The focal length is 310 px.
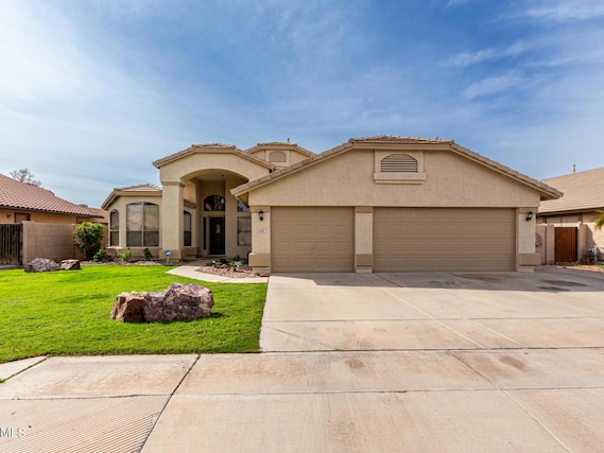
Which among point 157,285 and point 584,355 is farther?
point 157,285

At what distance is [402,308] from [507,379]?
10.0ft

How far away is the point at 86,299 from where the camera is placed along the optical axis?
682 cm

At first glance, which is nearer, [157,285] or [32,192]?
[157,285]

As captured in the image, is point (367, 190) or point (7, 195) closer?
point (367, 190)

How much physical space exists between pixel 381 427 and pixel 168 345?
3.05 m

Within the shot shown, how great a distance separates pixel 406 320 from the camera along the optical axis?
18.9 feet

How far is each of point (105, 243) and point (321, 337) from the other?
15461 millimetres

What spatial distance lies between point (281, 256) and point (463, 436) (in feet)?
29.7

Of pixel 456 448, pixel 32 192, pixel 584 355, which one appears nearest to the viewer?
pixel 456 448

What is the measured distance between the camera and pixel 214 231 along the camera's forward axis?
17585 millimetres

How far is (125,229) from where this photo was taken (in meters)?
15.0

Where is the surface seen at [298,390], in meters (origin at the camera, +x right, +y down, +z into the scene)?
(-0.04, 1.76, 3.27)

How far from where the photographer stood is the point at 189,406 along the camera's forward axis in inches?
116

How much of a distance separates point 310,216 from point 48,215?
56.6 feet

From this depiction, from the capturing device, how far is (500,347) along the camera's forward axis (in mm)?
4550

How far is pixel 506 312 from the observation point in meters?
6.39

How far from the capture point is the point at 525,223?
1200cm

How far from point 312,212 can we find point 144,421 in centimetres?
928

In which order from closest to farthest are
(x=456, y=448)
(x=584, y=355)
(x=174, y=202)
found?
(x=456, y=448)
(x=584, y=355)
(x=174, y=202)

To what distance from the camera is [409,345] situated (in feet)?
15.0

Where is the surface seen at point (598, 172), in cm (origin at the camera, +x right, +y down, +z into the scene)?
(1969, -362, 2123)

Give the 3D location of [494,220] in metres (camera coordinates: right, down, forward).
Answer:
(7.34, -0.25, 12.04)
